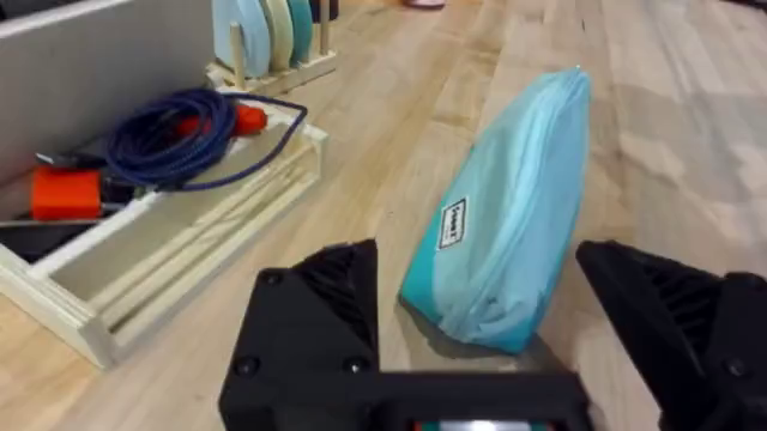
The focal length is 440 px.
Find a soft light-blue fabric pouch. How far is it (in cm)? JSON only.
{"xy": [485, 265], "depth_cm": 19.4}
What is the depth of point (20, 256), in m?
0.217
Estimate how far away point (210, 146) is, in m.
0.252
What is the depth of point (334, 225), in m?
0.297
